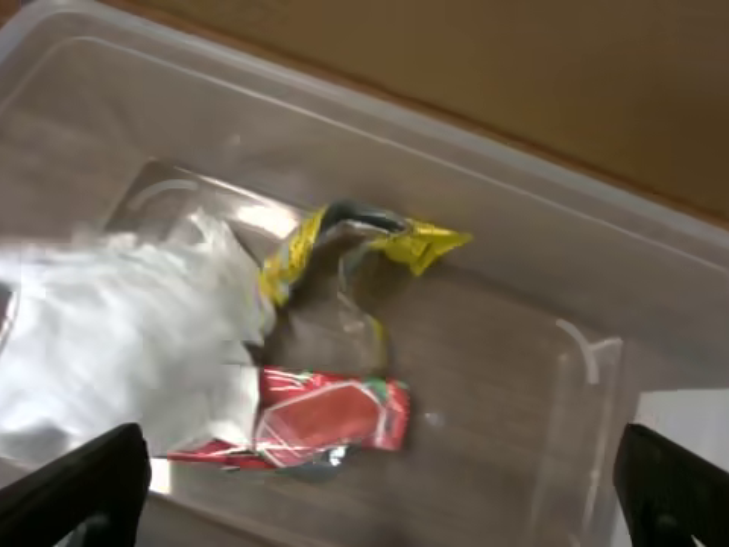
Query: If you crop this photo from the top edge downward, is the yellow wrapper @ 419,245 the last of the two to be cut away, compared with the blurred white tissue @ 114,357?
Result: No.
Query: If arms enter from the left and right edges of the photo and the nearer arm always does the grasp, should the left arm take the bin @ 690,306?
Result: No.
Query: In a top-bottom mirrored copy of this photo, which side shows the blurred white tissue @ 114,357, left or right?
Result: Left.
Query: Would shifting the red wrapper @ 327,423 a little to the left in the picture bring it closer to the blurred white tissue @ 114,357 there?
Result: Yes.
